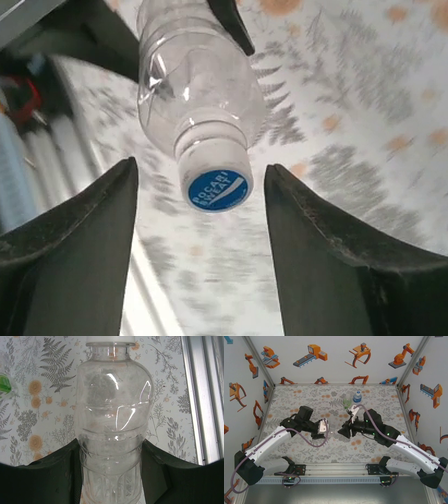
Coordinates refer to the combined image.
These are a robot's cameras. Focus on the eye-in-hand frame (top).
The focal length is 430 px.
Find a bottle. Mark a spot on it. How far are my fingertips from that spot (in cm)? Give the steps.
Where the fingertips would meet: at (200, 171), depth ≈ 14.9 cm
Bottle: at (188, 85), depth ≈ 19.7 cm
Forward = object depth - fingertip depth = 19.7 - 14.9 = 4.8 cm
Right of the fingertips ≈ -0.6 cm
Down from the fingertips ≈ -3.3 cm
Distance = sqrt(forward^2 + right^2 + down^2) = sqrt(4.8^2 + (-0.6)^2 + (-3.3)^2) = 5.9 cm
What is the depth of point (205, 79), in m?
0.198
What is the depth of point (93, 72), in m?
0.501
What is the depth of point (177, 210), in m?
0.422
